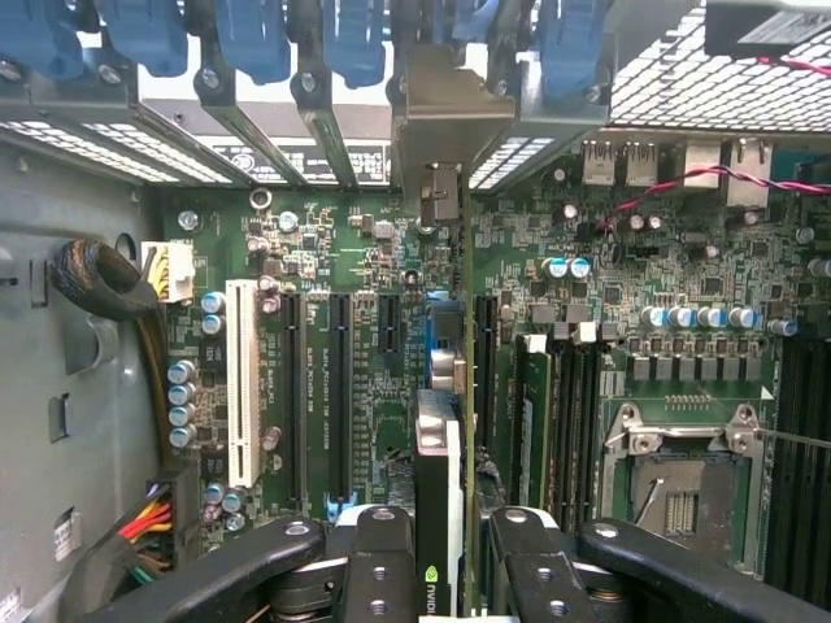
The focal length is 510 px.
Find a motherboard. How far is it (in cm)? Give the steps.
Pixel: (630, 334)
Opposite edges: (169, 338), (779, 365)
Size in pixels = √((779 - 169)² + (365 - 338)²) = 611 px
True size ≈ 27.4 cm
Depth = focal length × true size / size in pixels = 510 × 27.4 / 611 = 22.9 cm
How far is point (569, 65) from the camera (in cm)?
10.0
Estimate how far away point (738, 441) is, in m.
0.23
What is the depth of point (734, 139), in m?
0.19
